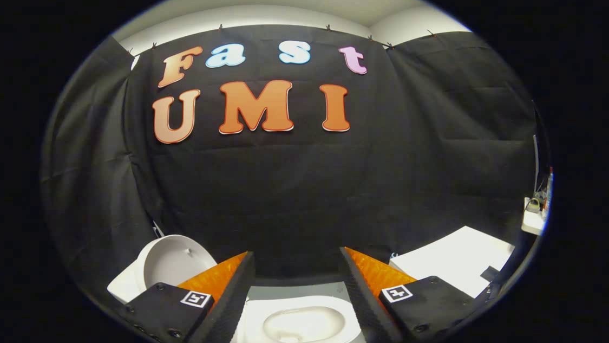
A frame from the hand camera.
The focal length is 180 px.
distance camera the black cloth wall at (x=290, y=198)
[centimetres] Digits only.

92.0

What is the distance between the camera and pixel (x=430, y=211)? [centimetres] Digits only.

98.6

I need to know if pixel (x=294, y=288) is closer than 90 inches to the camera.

Yes

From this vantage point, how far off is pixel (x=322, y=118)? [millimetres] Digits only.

922

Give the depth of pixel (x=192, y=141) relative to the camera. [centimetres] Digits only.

78.7

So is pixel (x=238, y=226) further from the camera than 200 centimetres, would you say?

No

